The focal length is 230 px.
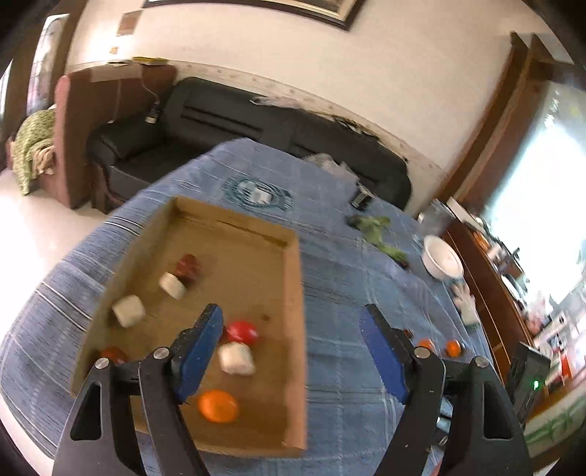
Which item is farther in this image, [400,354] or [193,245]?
[193,245]

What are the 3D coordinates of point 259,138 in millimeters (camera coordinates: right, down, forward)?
(-205, -676, 1281)

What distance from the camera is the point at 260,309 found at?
26.9 cm

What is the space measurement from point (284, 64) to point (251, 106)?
440mm

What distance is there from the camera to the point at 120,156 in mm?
903

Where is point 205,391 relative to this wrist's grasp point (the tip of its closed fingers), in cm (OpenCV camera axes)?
(-8.2, 10.3, 3.9)

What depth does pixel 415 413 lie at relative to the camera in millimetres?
43

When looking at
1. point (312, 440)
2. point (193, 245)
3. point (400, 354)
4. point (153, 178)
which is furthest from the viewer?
point (153, 178)

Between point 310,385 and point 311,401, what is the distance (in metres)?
0.019

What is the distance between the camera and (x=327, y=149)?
51.34 inches

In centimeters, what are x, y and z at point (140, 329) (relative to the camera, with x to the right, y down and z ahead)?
(-15.6, 8.5, 18.2)

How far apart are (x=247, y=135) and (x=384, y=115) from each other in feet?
3.211

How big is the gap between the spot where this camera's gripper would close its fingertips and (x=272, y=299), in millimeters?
163

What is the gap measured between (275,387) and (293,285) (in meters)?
0.135

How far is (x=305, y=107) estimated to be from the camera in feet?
4.482

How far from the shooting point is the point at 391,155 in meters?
1.341

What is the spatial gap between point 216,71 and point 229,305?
177.2 centimetres

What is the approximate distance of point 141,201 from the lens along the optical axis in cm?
30.5

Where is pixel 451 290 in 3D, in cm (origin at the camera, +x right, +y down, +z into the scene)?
(45.5, 12.4, 51.8)

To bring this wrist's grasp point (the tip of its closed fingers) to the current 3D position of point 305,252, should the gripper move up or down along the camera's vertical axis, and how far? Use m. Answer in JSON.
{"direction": "up", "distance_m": 0.025}

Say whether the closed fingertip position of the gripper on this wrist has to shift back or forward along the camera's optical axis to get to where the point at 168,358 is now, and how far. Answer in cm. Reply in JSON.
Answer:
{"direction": "back", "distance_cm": 6.4}

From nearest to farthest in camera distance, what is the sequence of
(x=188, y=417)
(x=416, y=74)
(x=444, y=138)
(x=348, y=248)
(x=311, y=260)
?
(x=188, y=417) → (x=311, y=260) → (x=348, y=248) → (x=416, y=74) → (x=444, y=138)

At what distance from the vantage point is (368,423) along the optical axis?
19.8cm

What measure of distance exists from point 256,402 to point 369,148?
1.494 metres

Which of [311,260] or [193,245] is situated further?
[311,260]

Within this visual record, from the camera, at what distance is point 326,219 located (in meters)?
0.497

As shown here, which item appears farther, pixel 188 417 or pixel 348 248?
pixel 348 248
